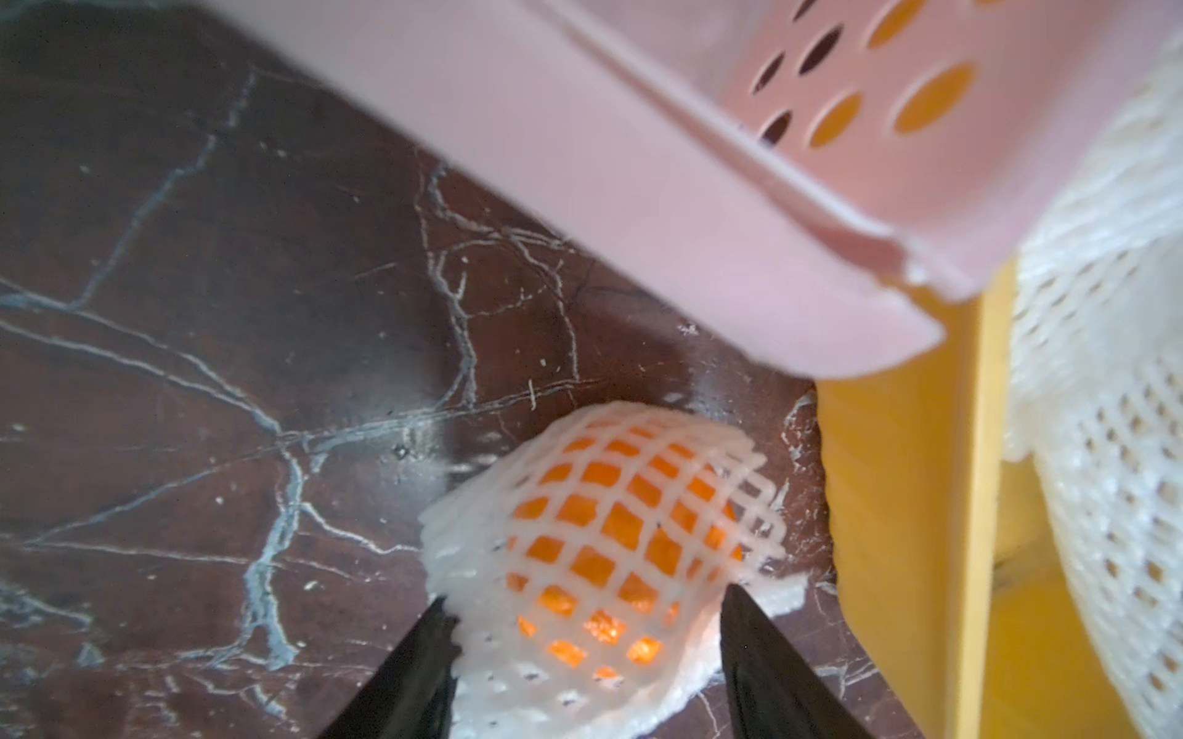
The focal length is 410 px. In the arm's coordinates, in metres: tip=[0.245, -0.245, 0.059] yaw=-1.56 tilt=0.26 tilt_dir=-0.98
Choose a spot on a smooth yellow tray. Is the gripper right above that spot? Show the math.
Smooth yellow tray: pixel (963, 619)
Going straight down, the gripper lands at: (560, 485)
Error right in the picture: about 0.077 m
Error up in the picture: about 0.001 m
Picture right, in the arm's axes = (cos(yaw), sin(yaw)) = (cos(-1.56), sin(-1.56)) = (0.011, -1.000)
Picture up, in the arm's axes = (-sin(yaw), cos(yaw)) = (1.000, 0.011)
Move = error right * picture right + error up * picture up = 0.077 * (0.011, -1.000) + 0.001 * (1.000, 0.011) = (0.002, -0.077) m
Target = tip + move = (0.245, -0.245) + (0.002, -0.077) = (0.247, -0.322) m
Distance to move = sqrt(0.002^2 + (-0.077)^2) = 0.077 m
Lined up (within 0.02 m)? 0.077 >= 0.02, so no
